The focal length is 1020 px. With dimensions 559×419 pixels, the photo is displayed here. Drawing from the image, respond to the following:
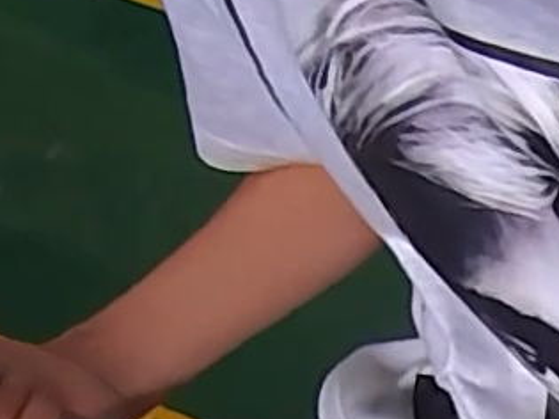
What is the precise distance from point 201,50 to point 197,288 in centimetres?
12.6

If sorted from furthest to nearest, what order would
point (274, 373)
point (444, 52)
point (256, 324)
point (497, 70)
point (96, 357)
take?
point (274, 373) > point (256, 324) > point (96, 357) > point (444, 52) > point (497, 70)

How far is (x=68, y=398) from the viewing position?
0.43m

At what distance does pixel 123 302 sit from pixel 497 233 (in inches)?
9.35

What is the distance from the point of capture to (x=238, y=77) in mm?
444

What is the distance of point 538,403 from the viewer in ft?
1.28

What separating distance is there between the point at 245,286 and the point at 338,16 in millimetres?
245

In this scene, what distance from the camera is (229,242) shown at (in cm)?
52.4

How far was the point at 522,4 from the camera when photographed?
22.1 centimetres

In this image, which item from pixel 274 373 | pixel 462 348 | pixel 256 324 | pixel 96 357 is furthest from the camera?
pixel 274 373

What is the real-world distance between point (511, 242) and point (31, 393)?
0.21m

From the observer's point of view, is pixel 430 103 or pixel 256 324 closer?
pixel 430 103

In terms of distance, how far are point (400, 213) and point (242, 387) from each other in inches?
17.12

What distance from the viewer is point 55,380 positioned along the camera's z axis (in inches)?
16.94

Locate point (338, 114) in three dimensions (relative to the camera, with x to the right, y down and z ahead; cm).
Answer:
(1.9, -3.0, 32.3)

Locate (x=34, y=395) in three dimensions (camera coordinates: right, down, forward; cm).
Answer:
(-9.8, 7.4, 41.1)

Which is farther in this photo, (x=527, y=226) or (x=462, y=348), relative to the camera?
(x=462, y=348)

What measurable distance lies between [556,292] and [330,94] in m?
0.09

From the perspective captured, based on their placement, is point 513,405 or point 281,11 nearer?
point 281,11

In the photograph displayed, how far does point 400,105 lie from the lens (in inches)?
11.63

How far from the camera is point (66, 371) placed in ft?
1.45

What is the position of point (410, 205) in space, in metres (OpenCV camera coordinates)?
(0.043, -0.001, 0.331)

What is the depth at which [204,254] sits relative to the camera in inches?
20.28
